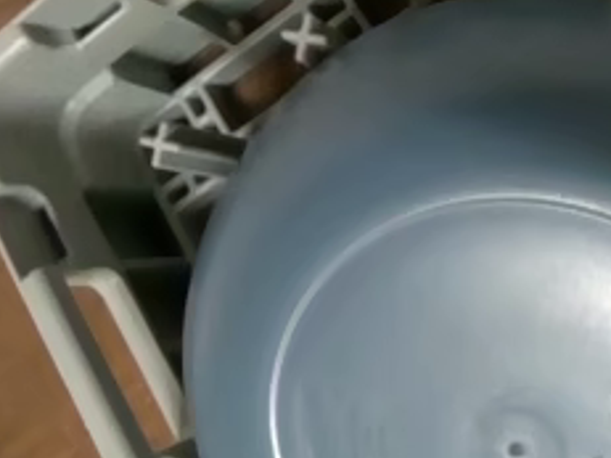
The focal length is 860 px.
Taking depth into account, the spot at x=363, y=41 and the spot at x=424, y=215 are 5.5 centimetres apart.
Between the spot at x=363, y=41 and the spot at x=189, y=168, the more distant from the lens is the spot at x=189, y=168.
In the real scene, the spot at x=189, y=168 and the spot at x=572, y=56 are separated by 16.9 centimetres, point to point.
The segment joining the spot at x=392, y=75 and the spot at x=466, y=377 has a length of 6.9 centimetres.
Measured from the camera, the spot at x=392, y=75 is 19.5 centimetres away.
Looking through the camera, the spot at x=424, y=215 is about 18.1 centimetres away.
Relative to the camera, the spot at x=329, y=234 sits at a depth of 19.1 centimetres.
